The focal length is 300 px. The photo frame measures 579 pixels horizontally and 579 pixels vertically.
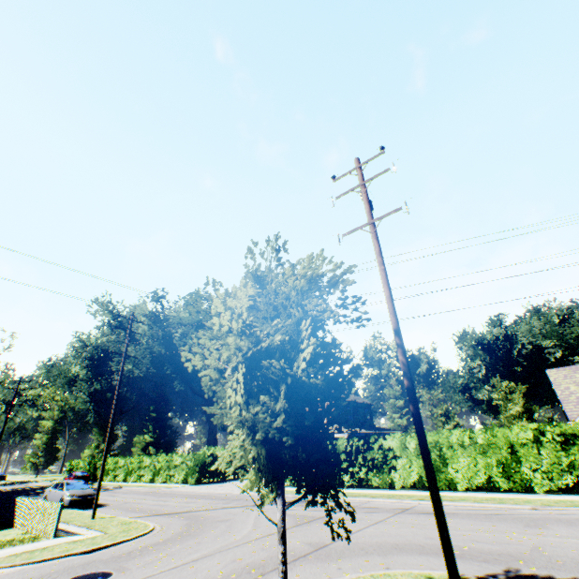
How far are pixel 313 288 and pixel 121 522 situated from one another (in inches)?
635

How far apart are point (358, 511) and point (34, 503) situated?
1598 centimetres

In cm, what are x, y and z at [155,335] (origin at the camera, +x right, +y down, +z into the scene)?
(-2773, 1004, 6206)

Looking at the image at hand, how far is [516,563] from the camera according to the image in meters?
7.34

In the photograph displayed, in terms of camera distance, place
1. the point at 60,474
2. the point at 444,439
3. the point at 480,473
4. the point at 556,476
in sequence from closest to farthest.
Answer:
the point at 556,476, the point at 480,473, the point at 444,439, the point at 60,474

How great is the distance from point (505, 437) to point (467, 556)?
11.0 metres

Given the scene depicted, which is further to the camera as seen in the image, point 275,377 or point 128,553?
point 128,553

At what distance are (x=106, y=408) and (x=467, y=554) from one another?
241 feet

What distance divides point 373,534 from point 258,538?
410cm

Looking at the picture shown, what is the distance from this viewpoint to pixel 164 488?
94.3 ft

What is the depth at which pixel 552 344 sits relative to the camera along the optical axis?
2292 inches

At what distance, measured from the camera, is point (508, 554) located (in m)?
7.93

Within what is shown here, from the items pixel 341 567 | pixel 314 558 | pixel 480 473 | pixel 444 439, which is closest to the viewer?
pixel 341 567

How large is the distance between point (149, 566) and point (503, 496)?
16244 mm

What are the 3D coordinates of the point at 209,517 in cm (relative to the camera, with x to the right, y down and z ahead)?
(-397, 1138, 1465)

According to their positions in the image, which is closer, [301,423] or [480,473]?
[301,423]

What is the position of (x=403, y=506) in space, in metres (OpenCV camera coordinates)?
(5.57, 10.73, 14.53)

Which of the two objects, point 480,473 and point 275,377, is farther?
point 480,473

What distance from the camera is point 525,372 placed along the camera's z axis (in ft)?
191

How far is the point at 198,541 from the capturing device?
10828mm

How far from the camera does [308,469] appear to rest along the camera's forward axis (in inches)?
218

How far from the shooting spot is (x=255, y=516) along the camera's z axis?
14.2m

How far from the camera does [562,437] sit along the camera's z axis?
14825mm
